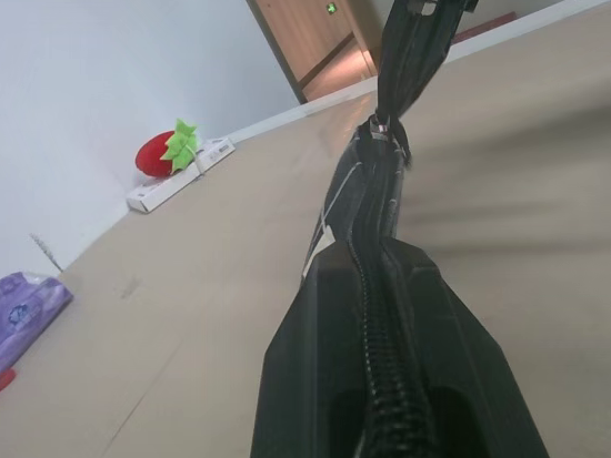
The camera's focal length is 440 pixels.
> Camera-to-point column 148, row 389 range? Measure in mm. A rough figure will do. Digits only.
296
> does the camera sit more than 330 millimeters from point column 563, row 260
No.
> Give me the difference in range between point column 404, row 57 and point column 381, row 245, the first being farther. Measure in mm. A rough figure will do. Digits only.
56
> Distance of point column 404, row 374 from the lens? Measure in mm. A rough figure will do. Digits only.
61
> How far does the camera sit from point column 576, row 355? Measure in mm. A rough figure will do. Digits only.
166
